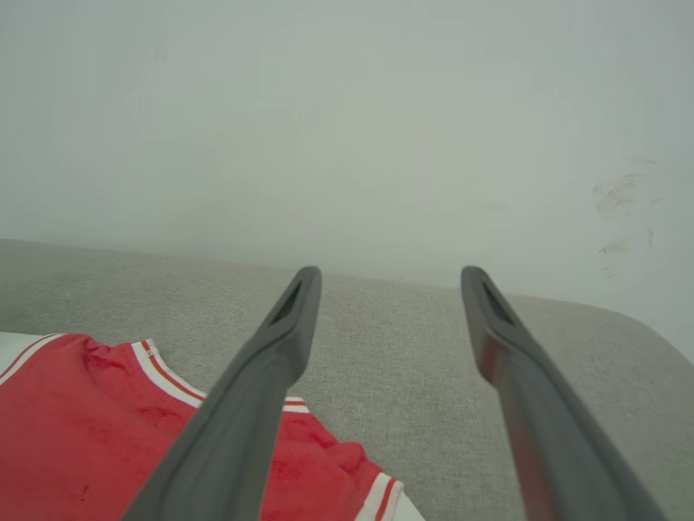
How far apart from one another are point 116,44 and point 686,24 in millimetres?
844

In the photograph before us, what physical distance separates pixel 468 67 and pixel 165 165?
0.527m

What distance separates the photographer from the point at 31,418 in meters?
0.242

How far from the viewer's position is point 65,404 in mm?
249

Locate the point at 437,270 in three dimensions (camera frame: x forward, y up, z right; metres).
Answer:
(0.622, -0.017, 0.162)

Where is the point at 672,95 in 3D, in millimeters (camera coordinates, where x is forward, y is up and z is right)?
(442, 241, 471)

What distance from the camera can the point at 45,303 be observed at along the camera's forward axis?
14.83 inches

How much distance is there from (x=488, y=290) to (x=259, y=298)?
1.105 feet

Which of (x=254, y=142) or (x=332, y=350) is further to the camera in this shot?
(x=254, y=142)

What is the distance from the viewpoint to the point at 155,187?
2.184 ft

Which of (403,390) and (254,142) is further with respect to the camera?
(254,142)

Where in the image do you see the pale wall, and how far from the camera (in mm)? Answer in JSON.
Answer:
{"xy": [358, 109], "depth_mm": 539}

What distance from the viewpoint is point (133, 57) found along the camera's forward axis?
57.7cm

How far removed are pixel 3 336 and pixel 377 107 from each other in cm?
50.2

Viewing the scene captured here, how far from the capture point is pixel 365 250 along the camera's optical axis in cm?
63.3

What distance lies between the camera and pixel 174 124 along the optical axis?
60.9 cm

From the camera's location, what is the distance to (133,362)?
29.0 centimetres

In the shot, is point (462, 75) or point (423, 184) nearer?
point (462, 75)
